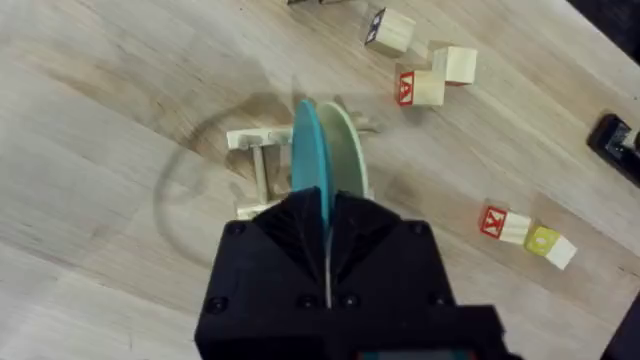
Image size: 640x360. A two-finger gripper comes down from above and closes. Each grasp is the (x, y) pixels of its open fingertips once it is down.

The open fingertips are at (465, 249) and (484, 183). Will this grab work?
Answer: No

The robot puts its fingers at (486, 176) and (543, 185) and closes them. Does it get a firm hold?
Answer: No

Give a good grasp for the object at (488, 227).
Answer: [[469, 248], [527, 196]]

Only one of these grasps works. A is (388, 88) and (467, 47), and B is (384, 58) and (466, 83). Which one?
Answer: A

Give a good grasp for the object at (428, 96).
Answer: [[408, 118], [452, 39]]

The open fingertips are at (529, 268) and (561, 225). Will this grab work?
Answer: Yes

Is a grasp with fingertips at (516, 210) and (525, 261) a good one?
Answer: No

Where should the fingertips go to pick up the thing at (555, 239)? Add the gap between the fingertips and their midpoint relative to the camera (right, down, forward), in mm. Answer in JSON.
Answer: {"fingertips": [[530, 261], [555, 226]], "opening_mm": 48, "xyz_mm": [244, 78, 408]}

